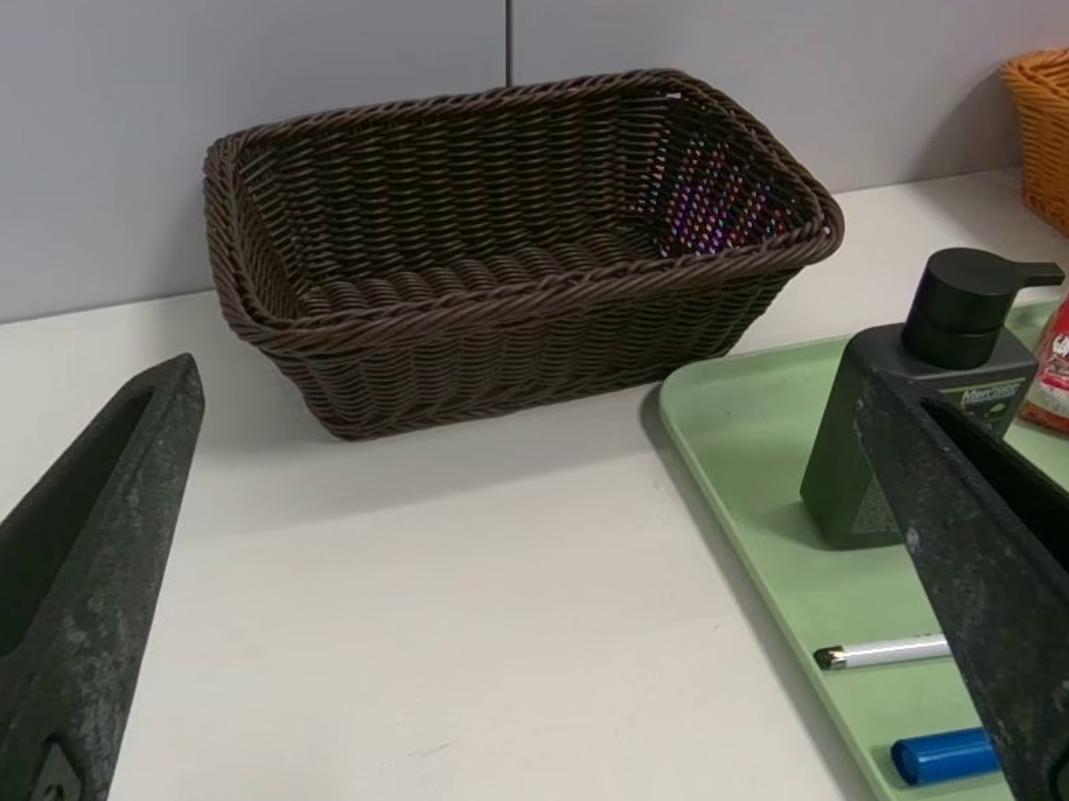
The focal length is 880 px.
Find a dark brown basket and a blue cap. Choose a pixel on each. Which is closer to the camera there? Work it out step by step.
Dark brown basket: at (505, 248), depth ≈ 56.6 cm
Blue cap: at (942, 756), depth ≈ 30.6 cm
Compare the depths: 30.6 < 56.6
Closer to the camera: blue cap
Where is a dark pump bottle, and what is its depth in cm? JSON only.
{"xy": [954, 350], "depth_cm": 32.1}
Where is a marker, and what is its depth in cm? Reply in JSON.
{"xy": [900, 651], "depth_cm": 34.5}
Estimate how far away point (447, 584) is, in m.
0.39
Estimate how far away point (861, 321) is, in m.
0.51
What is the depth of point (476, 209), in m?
0.55
